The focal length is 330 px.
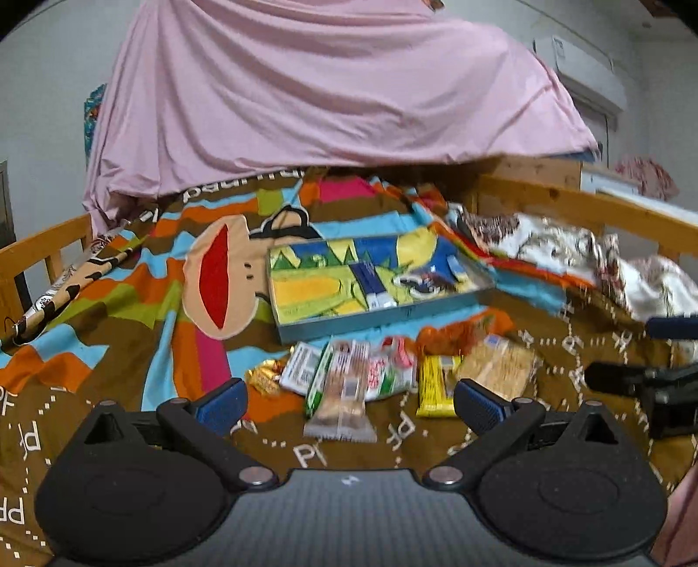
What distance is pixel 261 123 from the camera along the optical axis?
30.30 inches

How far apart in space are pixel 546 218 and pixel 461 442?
577 mm

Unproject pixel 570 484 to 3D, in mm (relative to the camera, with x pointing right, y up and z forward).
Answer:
(45, -37, 47)

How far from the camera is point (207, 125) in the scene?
2.484 feet

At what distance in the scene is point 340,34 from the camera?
0.683 m

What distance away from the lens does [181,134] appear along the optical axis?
0.766 m

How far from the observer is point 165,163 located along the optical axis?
30.43 inches

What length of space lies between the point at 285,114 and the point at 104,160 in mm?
541

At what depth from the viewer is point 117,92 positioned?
628 mm

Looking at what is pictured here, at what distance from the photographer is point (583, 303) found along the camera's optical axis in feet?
1.222

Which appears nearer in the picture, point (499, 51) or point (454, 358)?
point (454, 358)

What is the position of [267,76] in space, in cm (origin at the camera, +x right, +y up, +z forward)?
(-24.1, 64.6, 73.8)

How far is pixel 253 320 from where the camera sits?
45.2cm

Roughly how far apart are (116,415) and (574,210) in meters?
0.775

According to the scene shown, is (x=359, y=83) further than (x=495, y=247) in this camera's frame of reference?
Yes

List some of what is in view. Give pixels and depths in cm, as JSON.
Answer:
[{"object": "striped bedspread", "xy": [131, 314], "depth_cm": 38.2}, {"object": "snack packets", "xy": [349, 375], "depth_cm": 31.3}, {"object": "shallow tray", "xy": [375, 319], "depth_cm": 45.1}]

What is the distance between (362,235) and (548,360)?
18.50 inches

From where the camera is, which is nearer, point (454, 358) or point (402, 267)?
point (454, 358)
